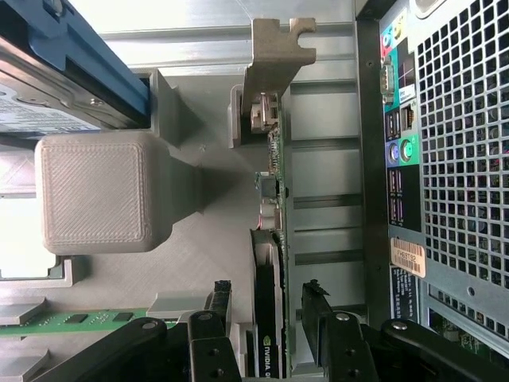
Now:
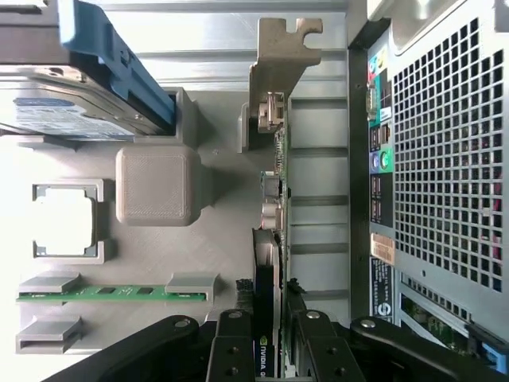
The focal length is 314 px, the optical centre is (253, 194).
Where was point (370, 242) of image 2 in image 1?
[389, 248]
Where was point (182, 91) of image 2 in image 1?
[157, 73]
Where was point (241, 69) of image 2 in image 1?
[229, 49]
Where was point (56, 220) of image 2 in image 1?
[11, 236]
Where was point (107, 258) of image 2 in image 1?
[77, 279]
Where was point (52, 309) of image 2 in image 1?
[12, 343]
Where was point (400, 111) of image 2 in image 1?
[428, 87]
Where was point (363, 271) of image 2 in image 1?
[381, 283]
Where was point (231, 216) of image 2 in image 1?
[224, 223]
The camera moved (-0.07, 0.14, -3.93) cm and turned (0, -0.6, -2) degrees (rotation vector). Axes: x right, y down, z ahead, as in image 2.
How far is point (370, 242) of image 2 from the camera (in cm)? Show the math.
In image 1: (389, 248)
Lens distortion: small
With the camera's turn undone = (389, 248) rotated by (0, 0.6, 2) degrees = (391, 253)
Parallax in x = 391 - 370 = 21 px
Pixels from centre = 391 - 253 = 138 px
Depth = (focal length * move right - pixels from centre * move ahead) / parallax = (314 * (-0.07) - 138 * (-3.93)) / 21 = (-21.98 - (-542.34)) / 21 = 520.36 / 21 = 24.8 cm
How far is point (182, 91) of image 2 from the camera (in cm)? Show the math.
In image 1: (157, 73)
Lens distortion: small
With the camera's turn undone = (157, 73) rotated by (0, 0.6, 2) degrees = (165, 70)
Parallax in y = 70 - 91 = -21 px
Pixels from centre = 70 - 194 = -124 px
Depth = (focal length * move down - pixels from centre * move ahead) / parallax = (314 * 0.14 - (-124) * (-3.93)) / (-21) = (43.96 - 487.32) / (-21) = -443.36 / (-21) = 21.1 cm
